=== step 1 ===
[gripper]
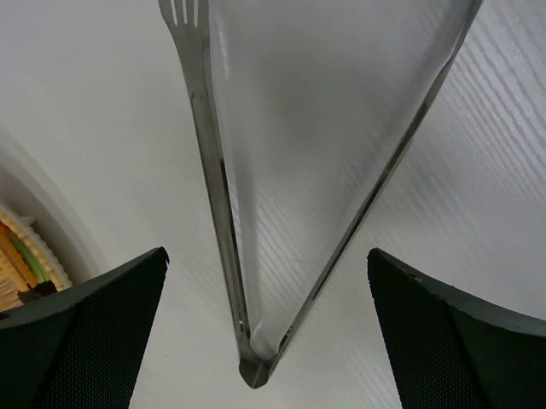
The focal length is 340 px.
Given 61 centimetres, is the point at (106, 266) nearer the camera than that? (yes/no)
Yes.
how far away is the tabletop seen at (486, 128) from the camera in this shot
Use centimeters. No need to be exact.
15 centimetres.
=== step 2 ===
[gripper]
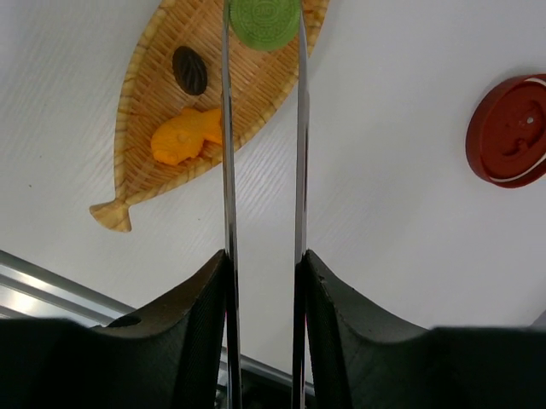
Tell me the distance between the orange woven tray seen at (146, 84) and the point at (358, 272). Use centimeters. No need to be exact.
29 centimetres.
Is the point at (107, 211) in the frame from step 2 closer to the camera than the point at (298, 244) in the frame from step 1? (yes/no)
No.
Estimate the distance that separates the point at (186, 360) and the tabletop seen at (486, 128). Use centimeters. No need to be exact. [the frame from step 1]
26 centimetres.
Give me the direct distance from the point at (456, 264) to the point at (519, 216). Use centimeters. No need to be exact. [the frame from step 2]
10 centimetres.
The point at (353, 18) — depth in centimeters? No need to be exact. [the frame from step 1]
15 centimetres.
